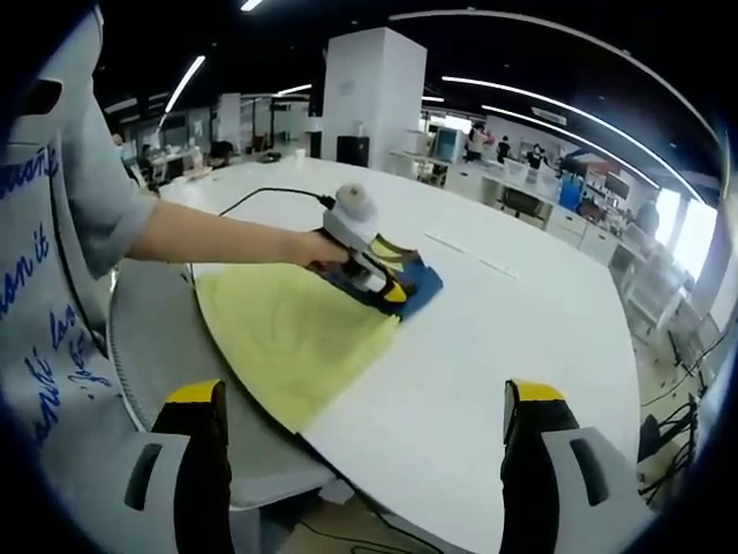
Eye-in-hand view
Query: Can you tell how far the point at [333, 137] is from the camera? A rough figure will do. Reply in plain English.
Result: About 10 feet from the camera.
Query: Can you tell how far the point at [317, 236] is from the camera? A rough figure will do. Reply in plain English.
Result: About 1 foot from the camera.
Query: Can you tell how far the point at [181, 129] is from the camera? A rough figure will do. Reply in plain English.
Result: About 12 feet from the camera.
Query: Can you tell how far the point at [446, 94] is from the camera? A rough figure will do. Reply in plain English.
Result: About 16 feet from the camera.
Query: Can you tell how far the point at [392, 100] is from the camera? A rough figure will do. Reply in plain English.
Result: About 8 feet from the camera.
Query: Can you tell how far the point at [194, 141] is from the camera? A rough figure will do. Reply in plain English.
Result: About 14 feet from the camera.
